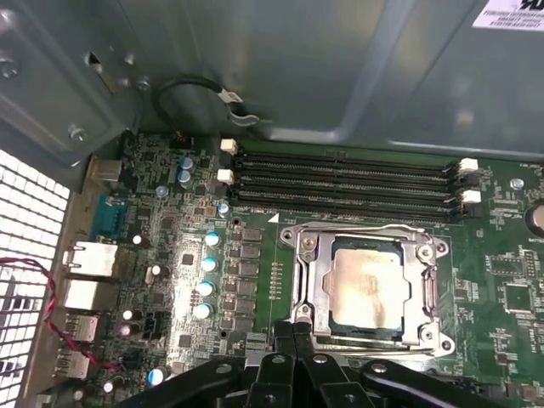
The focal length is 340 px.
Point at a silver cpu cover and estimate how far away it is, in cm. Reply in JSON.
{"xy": [361, 286], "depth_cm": 19.1}
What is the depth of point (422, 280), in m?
0.19
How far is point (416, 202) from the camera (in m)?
0.21
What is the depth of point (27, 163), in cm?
14.4
